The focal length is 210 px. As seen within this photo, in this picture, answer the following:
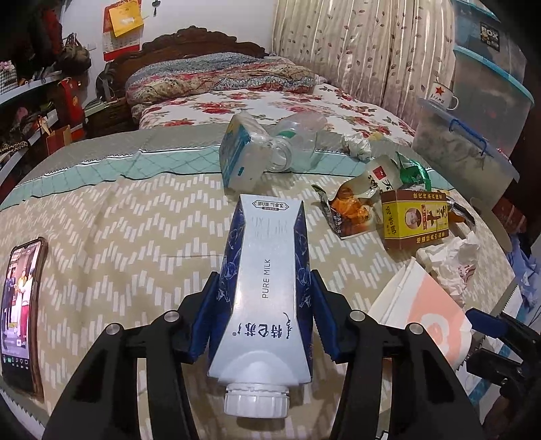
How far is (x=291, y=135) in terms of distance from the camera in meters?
0.241

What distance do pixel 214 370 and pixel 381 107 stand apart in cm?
166.6

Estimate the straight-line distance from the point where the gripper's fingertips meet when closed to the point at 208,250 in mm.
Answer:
59

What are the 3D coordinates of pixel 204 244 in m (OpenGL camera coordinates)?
(-0.050, -0.014, -0.167)

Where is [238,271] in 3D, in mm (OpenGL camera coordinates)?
(-13, -21, -101)

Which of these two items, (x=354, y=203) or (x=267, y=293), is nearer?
(x=267, y=293)

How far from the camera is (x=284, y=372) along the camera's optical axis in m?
0.070

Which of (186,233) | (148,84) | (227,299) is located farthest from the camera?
(148,84)

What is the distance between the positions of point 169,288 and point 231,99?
3.678 feet

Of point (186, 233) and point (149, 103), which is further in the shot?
point (149, 103)

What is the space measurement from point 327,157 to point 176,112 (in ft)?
2.384

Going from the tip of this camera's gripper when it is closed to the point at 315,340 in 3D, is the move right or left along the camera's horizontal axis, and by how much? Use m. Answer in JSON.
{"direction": "right", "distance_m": 0.034}

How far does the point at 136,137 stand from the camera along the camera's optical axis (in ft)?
1.081

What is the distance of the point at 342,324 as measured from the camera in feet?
0.236

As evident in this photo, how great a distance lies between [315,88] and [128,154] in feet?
4.973

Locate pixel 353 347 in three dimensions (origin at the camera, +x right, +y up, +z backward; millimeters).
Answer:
(32, -43, -62)

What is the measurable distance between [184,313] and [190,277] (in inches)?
2.74

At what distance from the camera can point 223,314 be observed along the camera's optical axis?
0.088 metres

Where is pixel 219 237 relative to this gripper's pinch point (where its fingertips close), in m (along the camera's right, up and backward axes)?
(-0.038, 0.027, -0.045)

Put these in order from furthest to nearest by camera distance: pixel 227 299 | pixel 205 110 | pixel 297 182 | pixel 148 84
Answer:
1. pixel 148 84
2. pixel 205 110
3. pixel 297 182
4. pixel 227 299

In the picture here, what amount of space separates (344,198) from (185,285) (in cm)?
17.6

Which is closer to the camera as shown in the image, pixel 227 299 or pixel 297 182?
pixel 227 299

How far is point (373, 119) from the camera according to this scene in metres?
0.933

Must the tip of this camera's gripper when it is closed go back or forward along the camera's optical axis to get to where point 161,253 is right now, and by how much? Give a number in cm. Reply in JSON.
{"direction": "forward", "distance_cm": 2.5}

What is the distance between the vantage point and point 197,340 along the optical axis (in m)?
0.070

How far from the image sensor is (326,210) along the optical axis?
0.687ft

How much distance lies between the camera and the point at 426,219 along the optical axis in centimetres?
18.0
